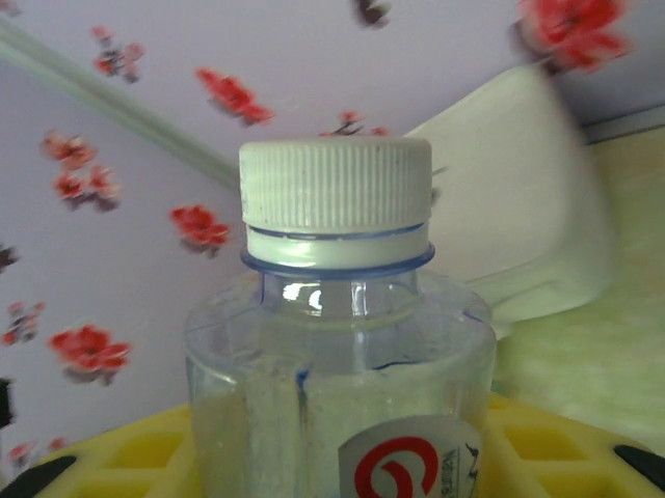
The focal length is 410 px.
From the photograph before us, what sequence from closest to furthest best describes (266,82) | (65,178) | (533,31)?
(533,31) → (266,82) → (65,178)

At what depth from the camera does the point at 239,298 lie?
8.5 cm

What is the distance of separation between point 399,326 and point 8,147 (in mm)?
738

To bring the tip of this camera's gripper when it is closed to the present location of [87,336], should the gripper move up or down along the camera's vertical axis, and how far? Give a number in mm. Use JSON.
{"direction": "down", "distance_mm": 103}

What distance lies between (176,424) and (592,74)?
1.458 feet

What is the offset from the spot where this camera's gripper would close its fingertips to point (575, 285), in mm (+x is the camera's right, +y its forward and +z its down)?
(186, 221, -8)

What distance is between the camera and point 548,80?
36.5cm

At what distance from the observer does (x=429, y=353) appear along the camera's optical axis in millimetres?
69

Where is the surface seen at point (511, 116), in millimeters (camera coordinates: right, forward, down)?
(159, 362, -120)

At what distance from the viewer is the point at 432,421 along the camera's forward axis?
0.063 m

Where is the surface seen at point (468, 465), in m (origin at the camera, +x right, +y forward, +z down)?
(0.021, 0.064, 0.035)

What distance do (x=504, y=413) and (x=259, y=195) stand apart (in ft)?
0.199

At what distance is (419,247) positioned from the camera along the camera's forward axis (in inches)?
3.06

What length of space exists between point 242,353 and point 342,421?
0.020 metres

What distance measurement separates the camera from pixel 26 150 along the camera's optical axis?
0.606 m

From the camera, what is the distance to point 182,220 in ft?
2.443

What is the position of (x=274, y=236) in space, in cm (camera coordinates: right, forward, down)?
(-1.1, 7.3, -0.2)

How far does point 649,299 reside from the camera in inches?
11.96

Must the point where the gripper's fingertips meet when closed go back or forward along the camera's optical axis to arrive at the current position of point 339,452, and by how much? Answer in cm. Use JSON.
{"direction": "back", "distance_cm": 3.2}

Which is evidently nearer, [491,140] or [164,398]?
[491,140]

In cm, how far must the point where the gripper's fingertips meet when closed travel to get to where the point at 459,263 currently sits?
26.4

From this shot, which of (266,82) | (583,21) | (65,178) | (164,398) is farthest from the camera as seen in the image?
(164,398)

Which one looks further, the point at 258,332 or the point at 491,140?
the point at 491,140

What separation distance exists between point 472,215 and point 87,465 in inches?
13.06

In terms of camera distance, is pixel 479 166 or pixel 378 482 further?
pixel 479 166

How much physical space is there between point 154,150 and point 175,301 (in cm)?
27.3

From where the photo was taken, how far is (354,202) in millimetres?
69
